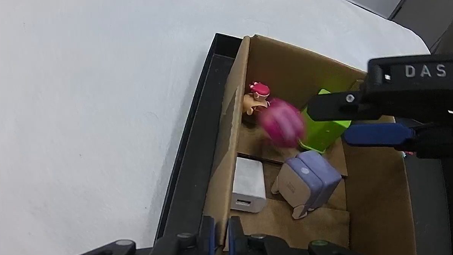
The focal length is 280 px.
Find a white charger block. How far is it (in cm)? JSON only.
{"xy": [248, 197], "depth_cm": 23.6}
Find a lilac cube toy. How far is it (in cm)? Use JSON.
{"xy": [307, 180], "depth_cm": 23.5}
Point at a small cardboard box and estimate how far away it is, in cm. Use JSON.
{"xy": [366, 216], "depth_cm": 24.4}
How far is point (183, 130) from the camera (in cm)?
30.0
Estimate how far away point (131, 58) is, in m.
0.335
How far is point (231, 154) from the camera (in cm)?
17.2
